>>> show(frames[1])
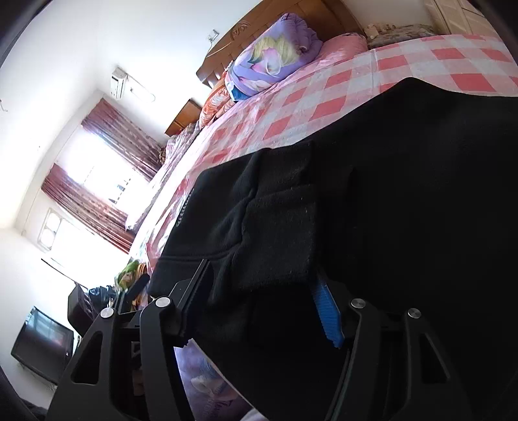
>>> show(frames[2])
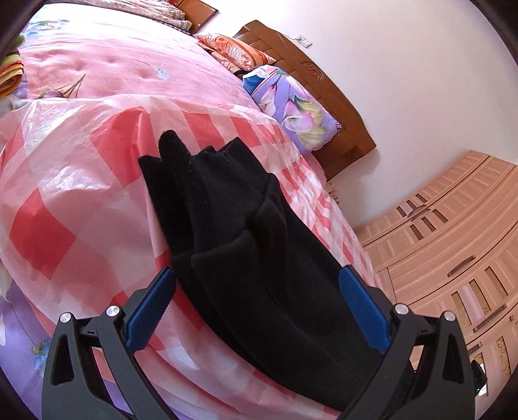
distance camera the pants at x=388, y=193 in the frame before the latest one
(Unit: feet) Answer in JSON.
{"result_ft": 0.4}
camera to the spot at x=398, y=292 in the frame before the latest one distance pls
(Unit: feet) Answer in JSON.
{"result_ft": 0.3}
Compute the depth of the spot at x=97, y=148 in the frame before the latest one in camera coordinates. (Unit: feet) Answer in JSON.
{"result_ft": 9.6}
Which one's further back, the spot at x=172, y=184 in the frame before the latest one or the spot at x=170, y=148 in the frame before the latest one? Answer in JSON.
{"result": "spot at x=170, y=148 in the frame before the latest one"}
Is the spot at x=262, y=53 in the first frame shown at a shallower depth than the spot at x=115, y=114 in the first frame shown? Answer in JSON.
{"result": true}
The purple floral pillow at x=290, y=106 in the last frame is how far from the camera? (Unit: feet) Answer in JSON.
{"result_ft": 3.5}
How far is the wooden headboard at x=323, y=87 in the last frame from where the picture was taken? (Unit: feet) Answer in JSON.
{"result_ft": 4.8}
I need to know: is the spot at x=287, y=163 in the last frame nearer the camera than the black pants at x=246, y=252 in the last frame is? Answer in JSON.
{"result": false}
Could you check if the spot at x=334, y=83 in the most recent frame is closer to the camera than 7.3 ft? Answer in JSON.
{"result": true}
